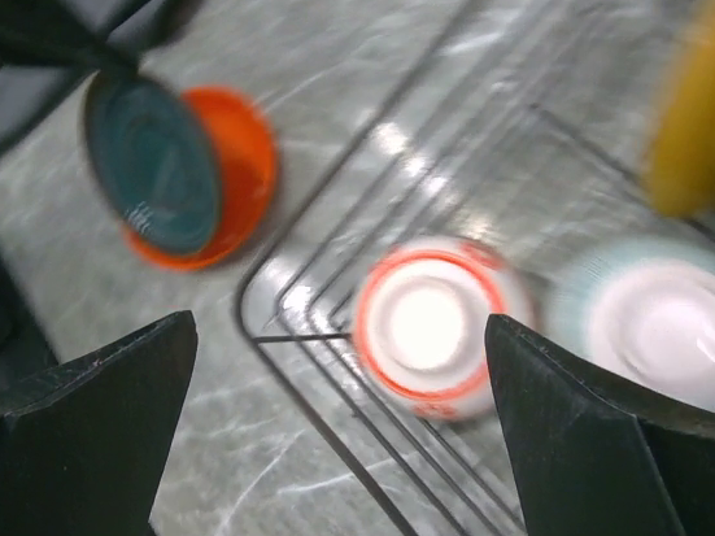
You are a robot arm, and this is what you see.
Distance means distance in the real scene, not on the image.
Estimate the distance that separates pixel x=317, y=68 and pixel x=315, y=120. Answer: about 0.044 metres
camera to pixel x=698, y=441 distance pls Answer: about 0.056 metres
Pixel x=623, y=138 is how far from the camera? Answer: about 0.321 metres
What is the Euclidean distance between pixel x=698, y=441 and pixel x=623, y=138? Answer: about 0.312 metres
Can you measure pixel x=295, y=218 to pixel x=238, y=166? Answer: about 0.063 metres
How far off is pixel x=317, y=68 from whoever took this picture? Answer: about 0.403 metres
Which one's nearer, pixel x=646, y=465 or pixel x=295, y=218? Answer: pixel x=646, y=465
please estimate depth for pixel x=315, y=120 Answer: about 0.397 metres
